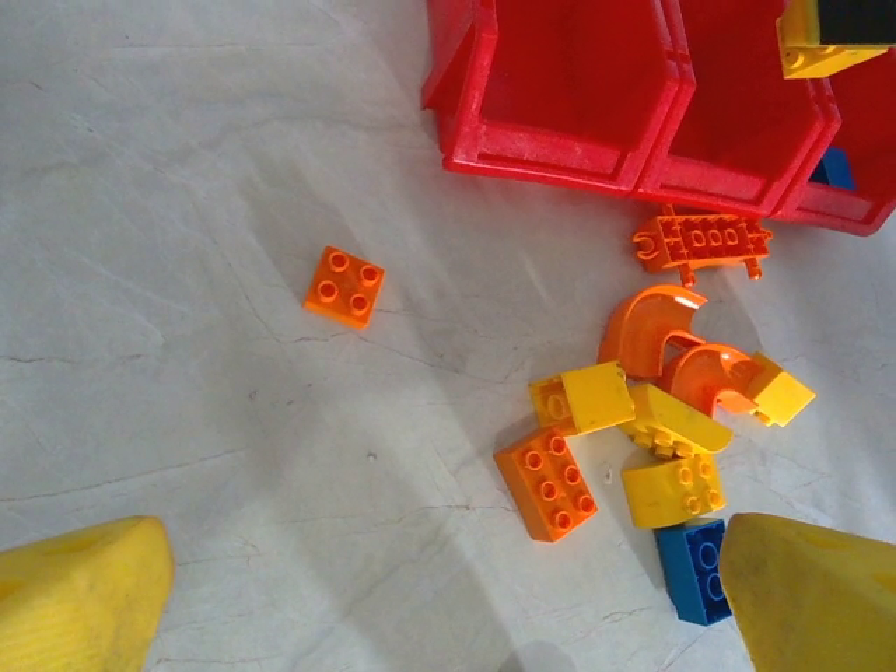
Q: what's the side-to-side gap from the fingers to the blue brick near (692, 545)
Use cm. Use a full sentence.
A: Taken left-right from the claw, the blue brick near (692, 545) is located 13.6 cm right.
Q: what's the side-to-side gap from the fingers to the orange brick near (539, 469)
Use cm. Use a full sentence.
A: Taken left-right from the claw, the orange brick near (539, 469) is located 4.8 cm right.
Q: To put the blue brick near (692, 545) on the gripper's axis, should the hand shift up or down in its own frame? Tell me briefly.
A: The gripper should go down.
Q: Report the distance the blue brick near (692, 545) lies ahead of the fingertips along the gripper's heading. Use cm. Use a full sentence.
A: The along-axis distance from the fingertips to the blue brick near (692, 545) works out to 14.7 cm.
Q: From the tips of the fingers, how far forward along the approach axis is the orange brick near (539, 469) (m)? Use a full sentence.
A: Looking down the gripper's axis, the fingertips are behind the orange brick near (539, 469) by 0.145 m.
